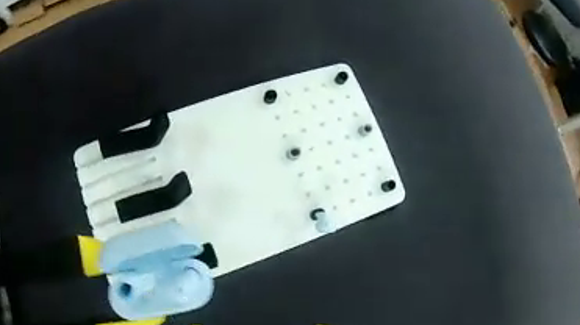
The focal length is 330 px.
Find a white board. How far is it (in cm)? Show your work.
Location: (254, 199)
Edge pixels: (208, 101), (265, 256)
Size in pixels = sqrt((265 - 208)**2 + (256 - 101)**2) = 165 px
True size ~ 15.6 cm
Distance from the camera = focal length * true size / size in pixels = 330 * 15.6 / 165 = 31.2 cm
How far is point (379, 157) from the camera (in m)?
0.319
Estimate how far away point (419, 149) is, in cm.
33.3
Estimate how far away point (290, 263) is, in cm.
30.0
